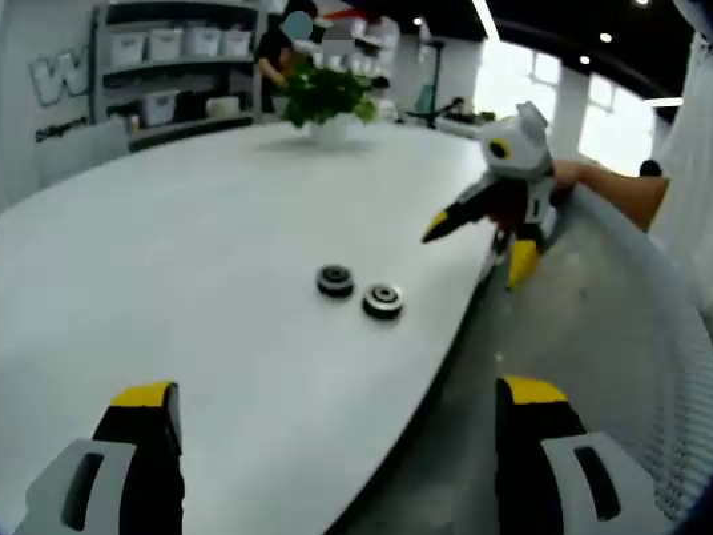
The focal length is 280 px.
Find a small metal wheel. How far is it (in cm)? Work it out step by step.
Location: (333, 277)
Edge pixels: (317, 281), (353, 281)
Span in pixels = 353 - 317 = 36 px
True span ≈ 3.9 cm
Depth = focal length × true span / span in pixels = 280 × 3.9 / 36 = 30.3 cm
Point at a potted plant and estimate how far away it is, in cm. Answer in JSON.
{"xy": [325, 97], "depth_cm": 78.5}
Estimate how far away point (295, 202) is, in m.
0.52
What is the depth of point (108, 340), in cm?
21.9
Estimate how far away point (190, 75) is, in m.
2.09
